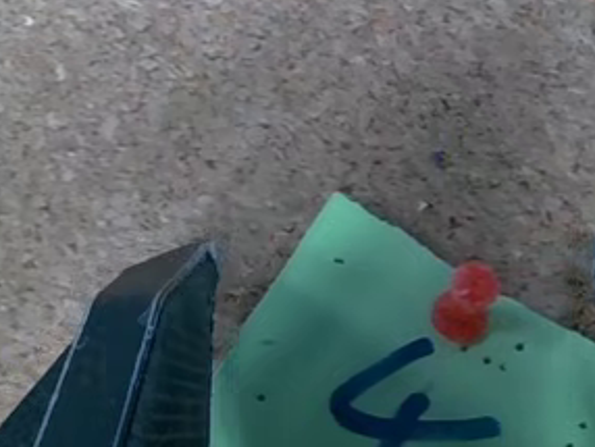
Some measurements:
1. At what distance from the camera does pixel column 323, row 225 appear? A rough figure will do.
12cm, roughly.
2. At what distance from the camera does pixel column 390, row 208 appear? A rough figure will do.
12cm, roughly.
3. At what distance from the camera does the red pushpin @ column 462, row 302 appear? A rough figure will do.
11cm, roughly.
4. At what distance from the camera does pixel column 390, row 437 appear? A rough figure will do.
10cm, roughly.
5. At what distance from the camera does pixel column 527, row 339 appear? A rough figure will do.
11cm, roughly.
6. At what distance from the camera does pixel column 452, row 90 appear? A rough figure will do.
13cm, roughly.
